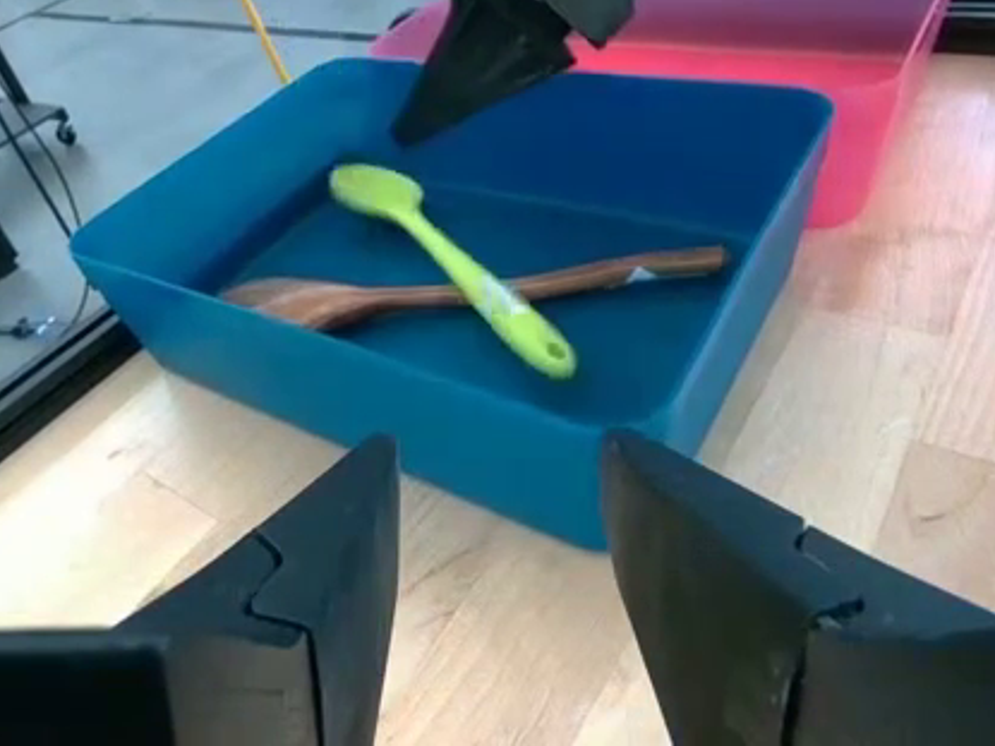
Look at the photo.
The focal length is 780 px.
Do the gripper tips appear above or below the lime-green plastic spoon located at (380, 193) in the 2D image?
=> Below
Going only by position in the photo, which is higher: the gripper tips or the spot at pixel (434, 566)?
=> The gripper tips
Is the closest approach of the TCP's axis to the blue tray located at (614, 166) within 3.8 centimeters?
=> No
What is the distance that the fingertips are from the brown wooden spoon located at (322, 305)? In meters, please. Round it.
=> About 0.23 meters
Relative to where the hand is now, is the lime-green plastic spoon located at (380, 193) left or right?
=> Left
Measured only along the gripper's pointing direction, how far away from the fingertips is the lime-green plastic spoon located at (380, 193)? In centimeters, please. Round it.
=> About 29 centimeters
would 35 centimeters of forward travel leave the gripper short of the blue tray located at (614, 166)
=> No
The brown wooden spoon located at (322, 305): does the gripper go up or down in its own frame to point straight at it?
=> Down
